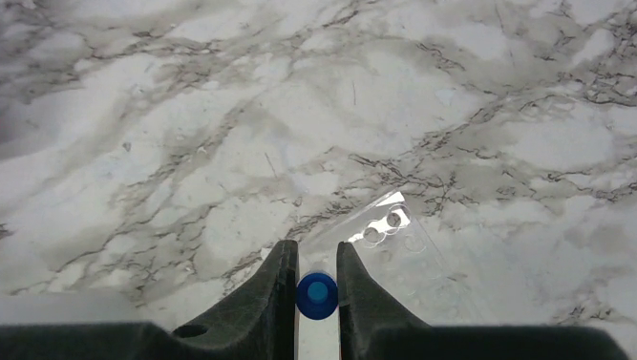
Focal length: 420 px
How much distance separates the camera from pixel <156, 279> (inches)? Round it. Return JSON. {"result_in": 12}
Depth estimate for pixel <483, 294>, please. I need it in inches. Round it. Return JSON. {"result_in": 11}
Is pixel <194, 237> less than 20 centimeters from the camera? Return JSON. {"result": false}
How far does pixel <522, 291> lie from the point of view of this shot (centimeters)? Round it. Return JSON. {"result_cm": 28}
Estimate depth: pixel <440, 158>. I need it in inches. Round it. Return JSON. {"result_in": 12}
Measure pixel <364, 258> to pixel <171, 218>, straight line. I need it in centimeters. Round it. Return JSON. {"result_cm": 14}
